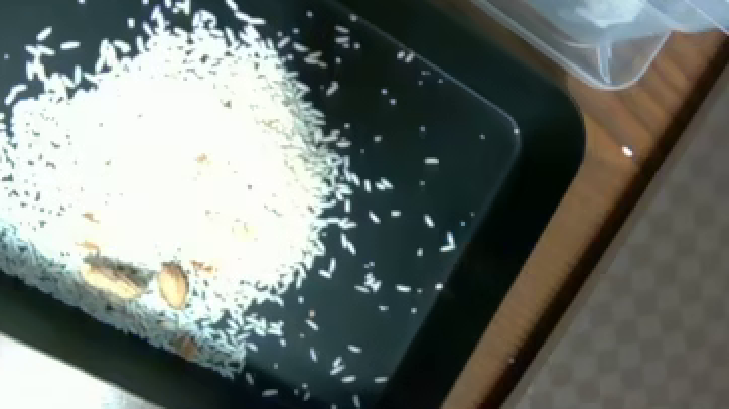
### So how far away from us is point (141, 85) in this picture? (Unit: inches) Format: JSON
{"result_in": 10.6}

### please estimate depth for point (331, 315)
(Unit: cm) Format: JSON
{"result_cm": 29.5}

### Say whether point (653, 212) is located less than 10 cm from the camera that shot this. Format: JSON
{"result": false}

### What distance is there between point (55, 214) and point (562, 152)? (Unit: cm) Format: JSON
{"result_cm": 21.4}

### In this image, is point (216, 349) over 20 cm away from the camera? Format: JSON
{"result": true}

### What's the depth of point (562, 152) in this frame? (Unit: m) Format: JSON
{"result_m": 0.282}

